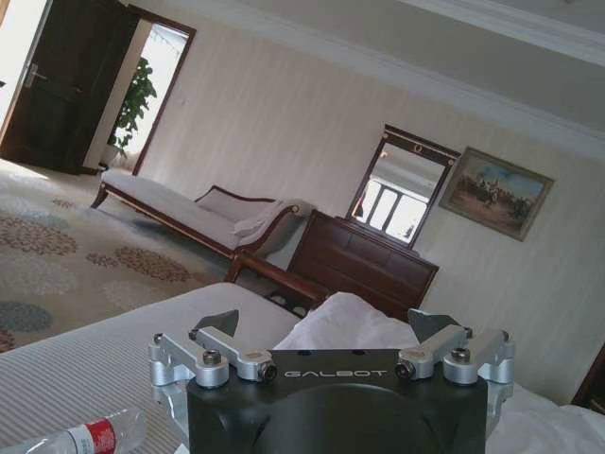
Q: Estimate the distance between the camera and the framed painting @ <494, 189>. In meters, please.
A: Close to 3.40 metres.
Q: Which is at less depth: the red label @ <102, 436> or the spot at <84, 87>?
A: The red label @ <102, 436>, it seems.
Q: Estimate the distance that separates the framed painting @ <494, 189> and the spot at <189, 30>. In meters, please.
A: They're about 3.57 metres apart.
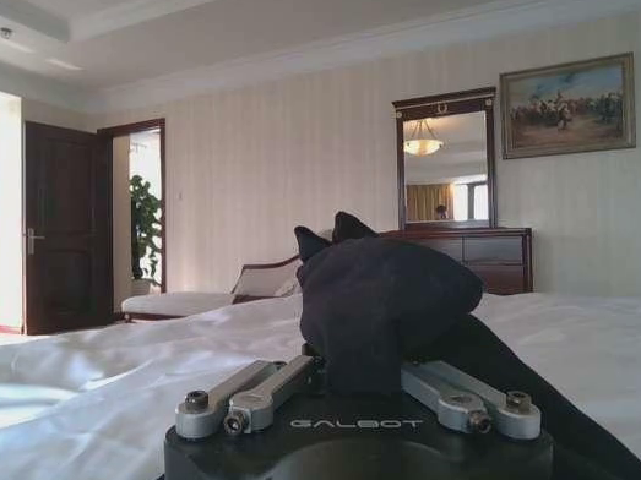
Q: Estimate the distance between the camera and the spot at <259, 328>. In meters, please.
A: Close to 0.86 metres.
Q: Which is at less depth: the spot at <7, 408> or the spot at <485, 14>?
A: The spot at <7, 408>, it seems.
Q: Estimate the distance that separates the spot at <233, 175> and the spot at <34, 268>. In meters, please.
A: They're about 2.04 metres apart.
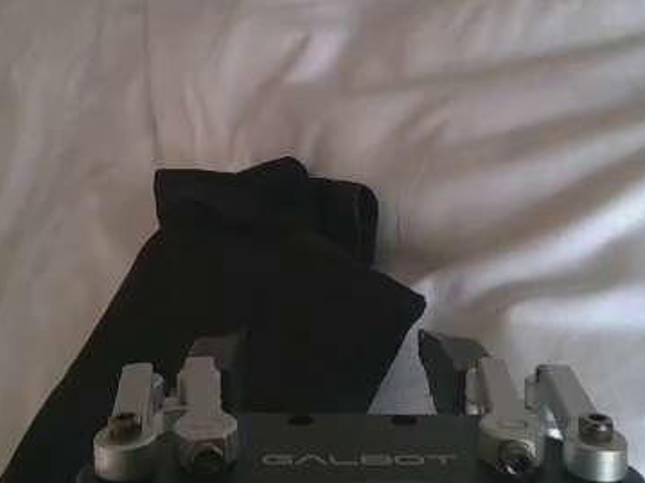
Q: Estimate the distance between the camera and the black cloth @ <256, 275>. In meters, please.
A: Close to 0.29 metres.
Q: Which is at less depth: the spot at <581, 245> or the spot at <432, 96>?
A: The spot at <581, 245>, it seems.
Q: Estimate the distance that separates the black cloth @ <256, 275> and the spot at <83, 167>. In meters, please.
A: They're about 0.30 metres apart.
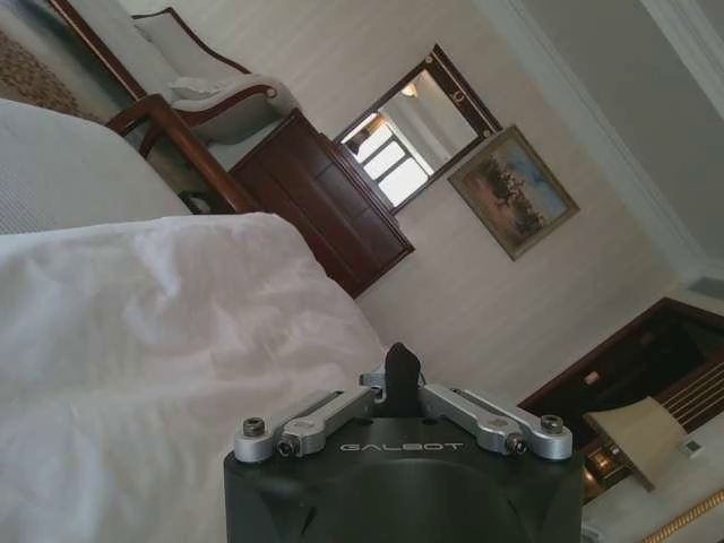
Q: Estimate the distance between the camera and the white duvet @ <137, 341>. In meters, please.
A: Close to 0.44 metres.
Q: Estimate the distance that separates the white duvet @ <137, 341> and the spot at <626, 419>. In meters, please.
A: They're about 2.42 metres apart.
